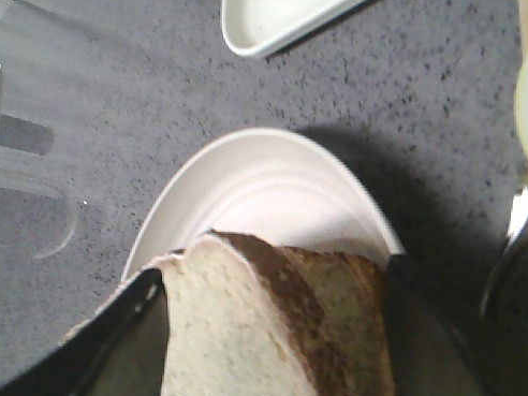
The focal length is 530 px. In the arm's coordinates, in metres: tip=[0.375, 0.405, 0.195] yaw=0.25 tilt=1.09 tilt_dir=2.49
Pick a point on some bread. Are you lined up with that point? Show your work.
Bread: pixel (278, 343)
Where the gripper would land if lowered vertically: (456, 322)
Gap right in the image ≈ -0.021 m
Gap up in the image ≈ -0.007 m
Image right, in the arm's axes = (cos(yaw), sin(yaw)) = (cos(0.25), sin(0.25)) = (0.969, 0.247)
Image up, in the arm's axes = (-sin(yaw), cos(yaw)) = (-0.247, 0.969)
Move = gap right × image right + gap up × image up = -0.021 × (0.969, 0.247) + (-0.007) × (-0.247, 0.969) = (-0.019, -0.012) m
Target = tip + move = (0.375, 0.405) + (-0.019, -0.012) = (0.356, 0.393) m
Length of the move = √((-0.019)² + (-0.012)²) = 0.022 m
Lined up (within 0.02 m)? 0.022 ≥ 0.02, so no
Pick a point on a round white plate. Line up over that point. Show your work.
Round white plate: pixel (270, 185)
Where the gripper would land if lowered vertically: (456, 322)
Gap right in the image ≈ -0.068 m
Gap up in the image ≈ 0.060 m
Image right, in the arm's axes = (cos(yaw), sin(yaw)) = (cos(0.25), sin(0.25)) = (0.969, 0.247)
Image up, in the arm's axes = (-sin(yaw), cos(yaw)) = (-0.247, 0.969)
Move = gap right × image right + gap up × image up = -0.068 × (0.969, 0.247) + 0.060 × (-0.247, 0.969) = (-0.081, 0.041) m
Target = tip + move = (0.375, 0.405) + (-0.081, 0.041) = (0.294, 0.446) m
Length of the move = √((-0.081)² + 0.041²) = 0.091 m
Lined up before moving (within 0.02 m)? 0.091 ≥ 0.02, so no
